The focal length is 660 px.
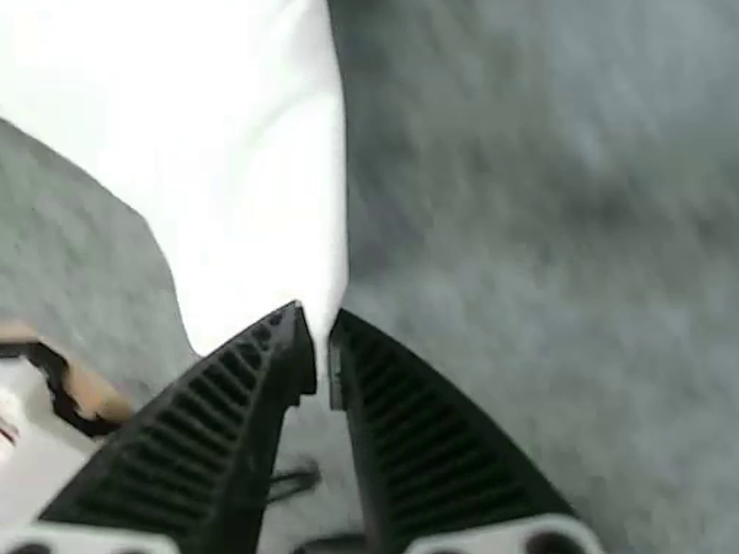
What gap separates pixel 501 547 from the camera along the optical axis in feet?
0.255

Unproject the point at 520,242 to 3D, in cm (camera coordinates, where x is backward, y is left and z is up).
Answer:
(-15.7, -3.5, 0.8)

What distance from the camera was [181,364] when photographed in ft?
0.737

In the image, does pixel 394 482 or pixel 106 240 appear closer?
pixel 394 482

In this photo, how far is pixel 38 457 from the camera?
0.244 meters

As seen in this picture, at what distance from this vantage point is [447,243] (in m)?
0.163

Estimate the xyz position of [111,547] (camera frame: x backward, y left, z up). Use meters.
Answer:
(-0.075, 0.030, -0.031)

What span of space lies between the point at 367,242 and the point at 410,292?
1.9 centimetres

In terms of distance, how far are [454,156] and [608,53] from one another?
0.120 feet

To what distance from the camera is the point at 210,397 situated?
0.349 feet

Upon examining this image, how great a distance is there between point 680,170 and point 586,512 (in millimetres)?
133

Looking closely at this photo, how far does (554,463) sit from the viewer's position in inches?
8.36

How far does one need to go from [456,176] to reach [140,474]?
0.304 feet

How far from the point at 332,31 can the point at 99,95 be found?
61 mm

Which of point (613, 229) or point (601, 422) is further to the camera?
point (601, 422)

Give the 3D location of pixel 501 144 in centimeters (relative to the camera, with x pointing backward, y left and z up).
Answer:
(-14.2, -2.8, 2.8)

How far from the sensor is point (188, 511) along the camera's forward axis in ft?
0.280

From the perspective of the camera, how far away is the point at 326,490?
0.258 m

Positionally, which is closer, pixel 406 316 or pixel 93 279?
pixel 406 316

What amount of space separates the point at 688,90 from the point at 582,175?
2.5cm

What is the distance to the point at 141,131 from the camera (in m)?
0.157

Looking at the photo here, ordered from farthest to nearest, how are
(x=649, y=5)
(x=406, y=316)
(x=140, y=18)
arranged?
(x=406, y=316) → (x=140, y=18) → (x=649, y=5)

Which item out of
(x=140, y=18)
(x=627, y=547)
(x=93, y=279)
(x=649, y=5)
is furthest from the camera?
(x=627, y=547)
